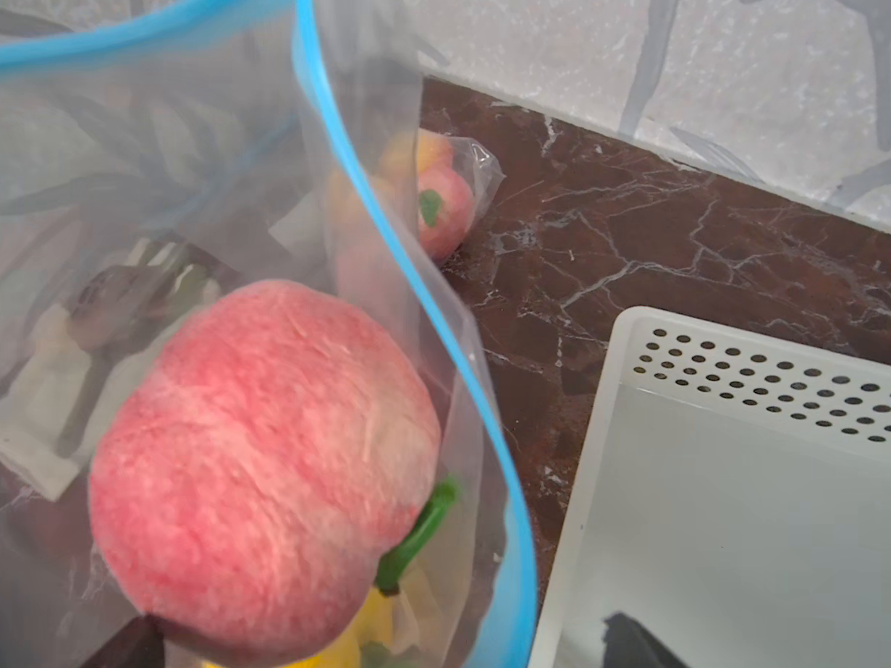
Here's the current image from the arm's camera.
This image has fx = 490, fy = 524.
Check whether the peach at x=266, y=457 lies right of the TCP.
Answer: no
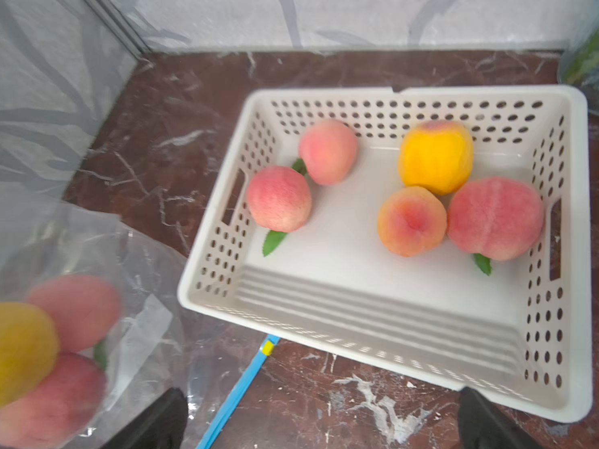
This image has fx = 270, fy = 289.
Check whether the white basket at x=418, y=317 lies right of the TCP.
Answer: yes
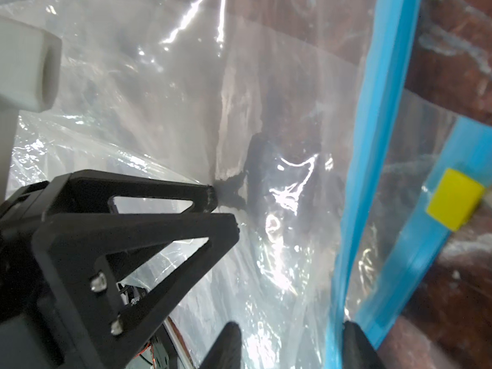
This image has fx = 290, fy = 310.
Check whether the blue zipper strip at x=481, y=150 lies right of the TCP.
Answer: yes
